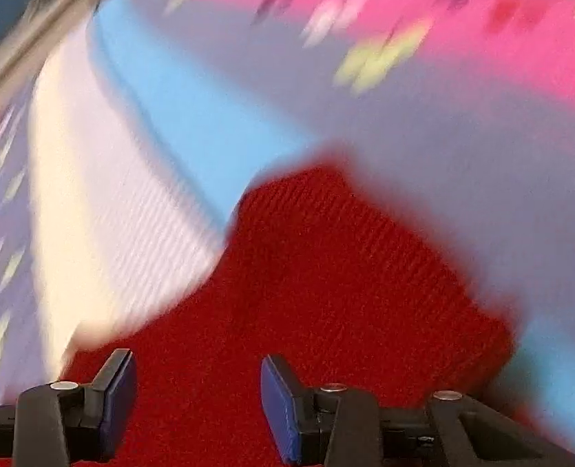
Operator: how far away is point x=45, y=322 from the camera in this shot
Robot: I'd say 48.2cm.
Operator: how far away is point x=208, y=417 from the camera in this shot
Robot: I'd say 25.6cm.
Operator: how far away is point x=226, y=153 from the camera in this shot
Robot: I'd say 46.1cm.
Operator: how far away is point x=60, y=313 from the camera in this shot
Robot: I'd say 47.4cm.
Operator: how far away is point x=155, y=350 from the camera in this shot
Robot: I'd say 33.2cm.
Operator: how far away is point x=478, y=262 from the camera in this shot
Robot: I'd say 25.5cm.
